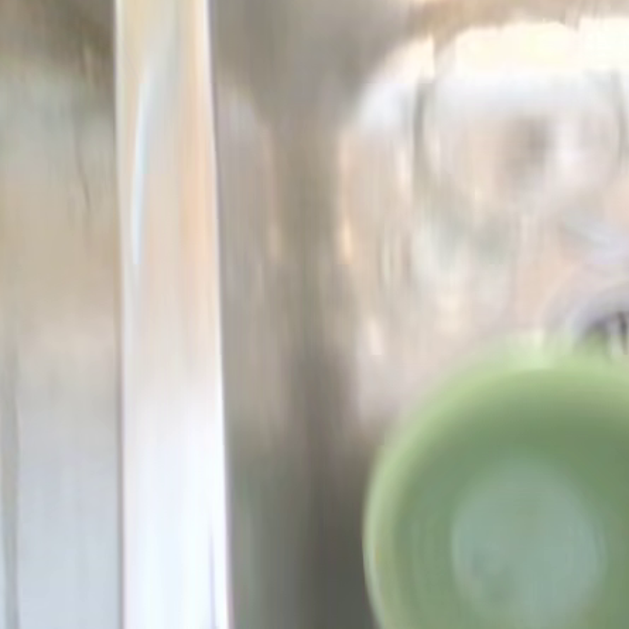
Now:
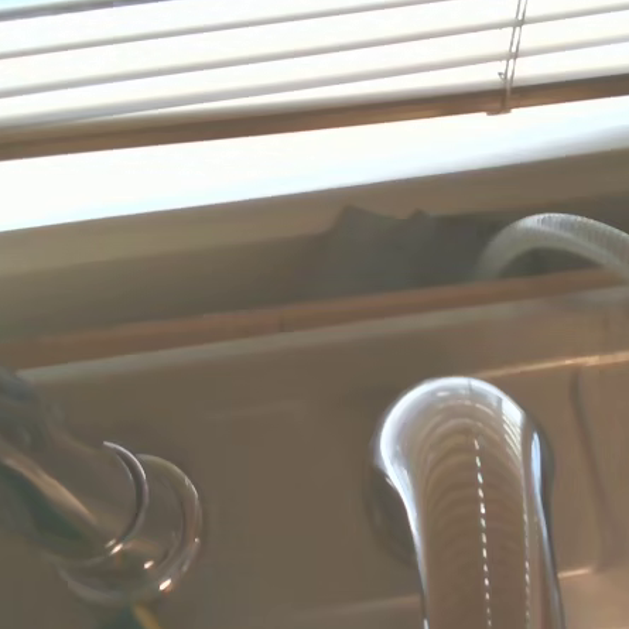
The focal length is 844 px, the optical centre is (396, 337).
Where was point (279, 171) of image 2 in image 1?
out of view
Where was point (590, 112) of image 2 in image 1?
out of view
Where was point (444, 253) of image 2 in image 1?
out of view
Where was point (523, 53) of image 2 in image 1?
out of view
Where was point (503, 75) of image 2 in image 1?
out of view
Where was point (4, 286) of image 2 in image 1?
out of view
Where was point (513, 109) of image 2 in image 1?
out of view
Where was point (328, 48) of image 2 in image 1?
out of view
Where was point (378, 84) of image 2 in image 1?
out of view
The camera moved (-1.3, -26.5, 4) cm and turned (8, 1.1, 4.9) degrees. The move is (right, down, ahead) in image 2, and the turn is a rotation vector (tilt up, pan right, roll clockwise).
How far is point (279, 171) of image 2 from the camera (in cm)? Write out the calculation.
In image 1: out of view, so can't triangulate
Depth by eye ≈ 42.6 cm
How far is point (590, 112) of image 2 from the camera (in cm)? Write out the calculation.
In image 1: out of view, so can't triangulate
Depth by eye ≈ 42.6 cm
